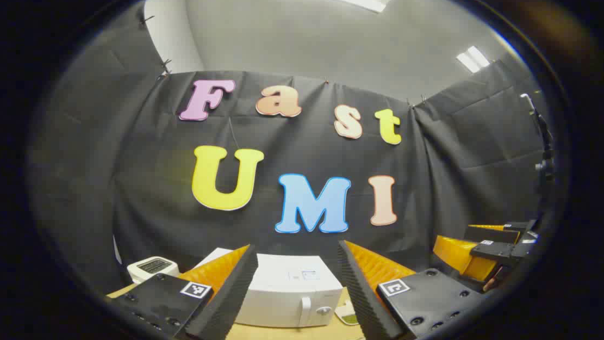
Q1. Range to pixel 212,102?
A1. 820 mm

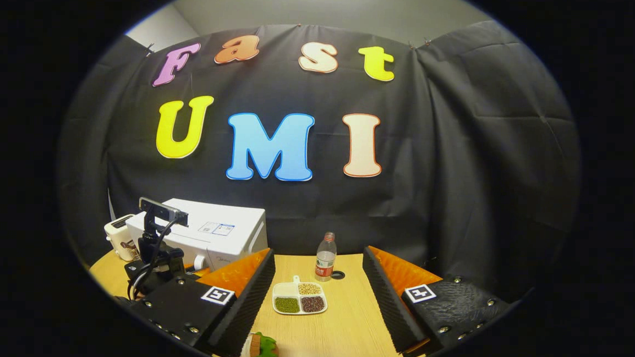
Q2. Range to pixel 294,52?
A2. 587 mm

